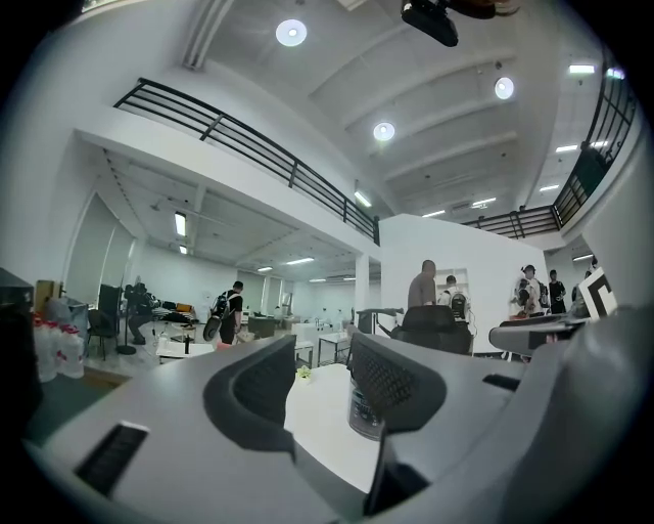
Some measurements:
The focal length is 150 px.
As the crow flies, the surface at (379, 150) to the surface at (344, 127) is 153 centimetres.
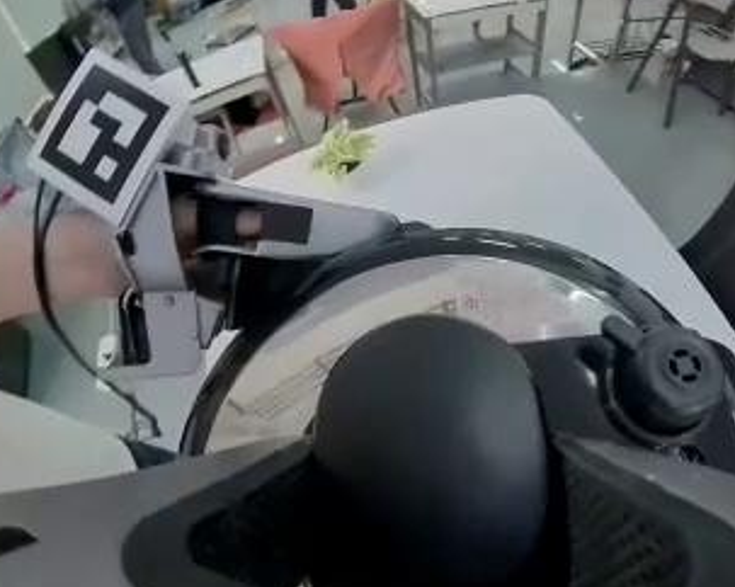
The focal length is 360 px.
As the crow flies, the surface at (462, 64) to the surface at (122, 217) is 210 centimetres.
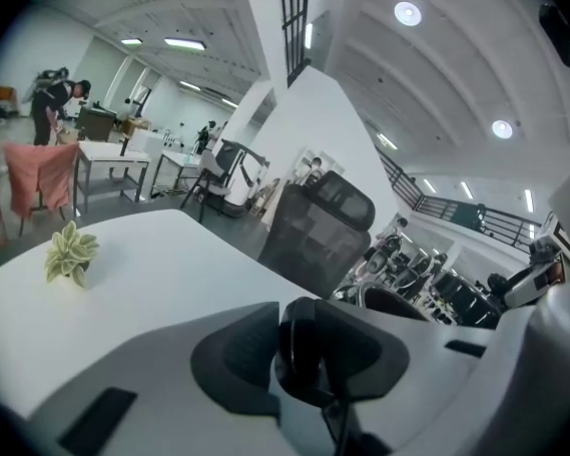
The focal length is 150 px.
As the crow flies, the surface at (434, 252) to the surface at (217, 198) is 751 centimetres.
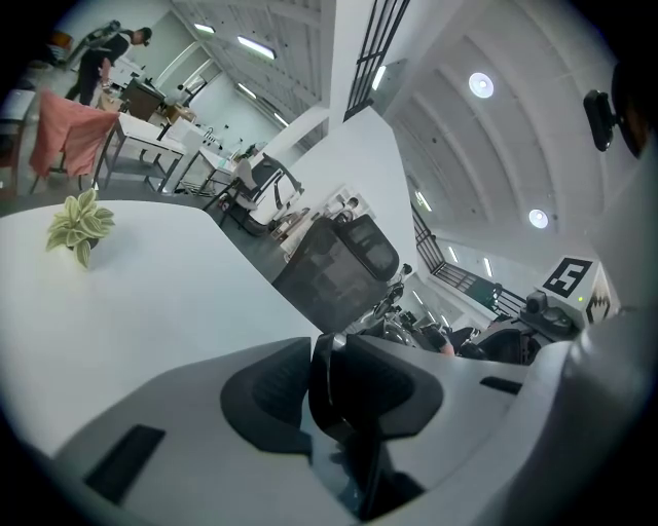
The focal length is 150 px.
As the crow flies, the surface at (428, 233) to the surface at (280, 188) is 547 centimetres.
